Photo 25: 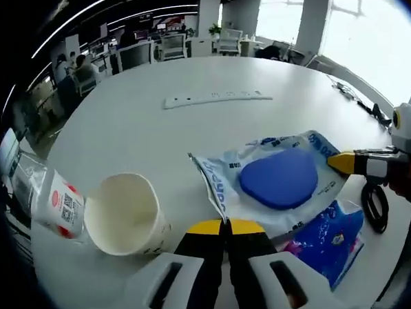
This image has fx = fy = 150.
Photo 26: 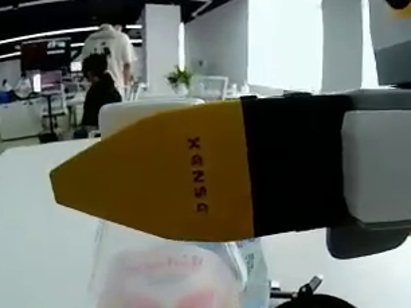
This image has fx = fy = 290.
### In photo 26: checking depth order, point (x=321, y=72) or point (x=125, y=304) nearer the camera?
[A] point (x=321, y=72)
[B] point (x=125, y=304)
B

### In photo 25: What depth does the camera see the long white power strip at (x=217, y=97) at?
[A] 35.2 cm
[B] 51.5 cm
A

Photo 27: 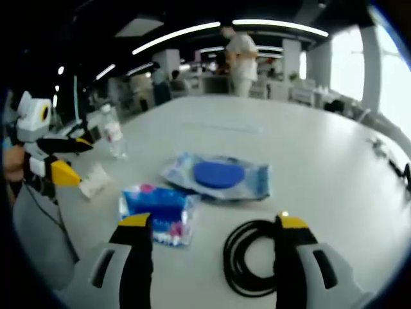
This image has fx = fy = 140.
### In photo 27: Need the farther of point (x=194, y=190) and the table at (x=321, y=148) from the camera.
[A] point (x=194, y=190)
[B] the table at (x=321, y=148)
B

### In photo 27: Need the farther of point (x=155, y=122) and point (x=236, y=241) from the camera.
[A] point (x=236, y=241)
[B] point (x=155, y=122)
B

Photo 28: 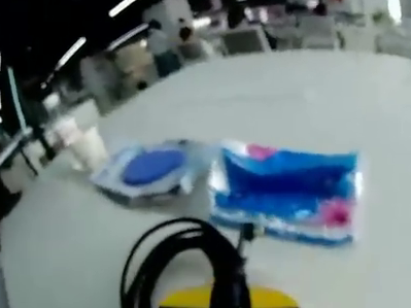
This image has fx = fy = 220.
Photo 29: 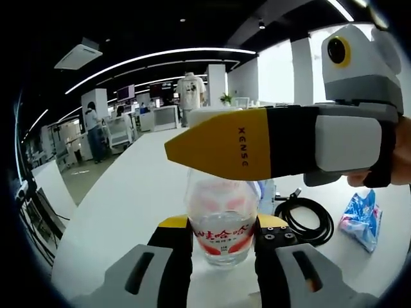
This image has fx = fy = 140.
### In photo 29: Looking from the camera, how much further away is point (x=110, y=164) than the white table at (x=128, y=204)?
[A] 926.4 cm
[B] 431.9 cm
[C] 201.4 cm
C

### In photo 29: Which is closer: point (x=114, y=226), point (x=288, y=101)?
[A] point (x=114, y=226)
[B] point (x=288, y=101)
A

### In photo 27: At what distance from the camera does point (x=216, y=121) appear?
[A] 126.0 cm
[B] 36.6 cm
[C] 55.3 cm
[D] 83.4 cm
C

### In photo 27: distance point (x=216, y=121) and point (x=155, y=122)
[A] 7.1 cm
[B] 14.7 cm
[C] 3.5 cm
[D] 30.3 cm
D

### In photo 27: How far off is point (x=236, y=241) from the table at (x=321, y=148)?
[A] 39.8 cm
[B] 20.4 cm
A

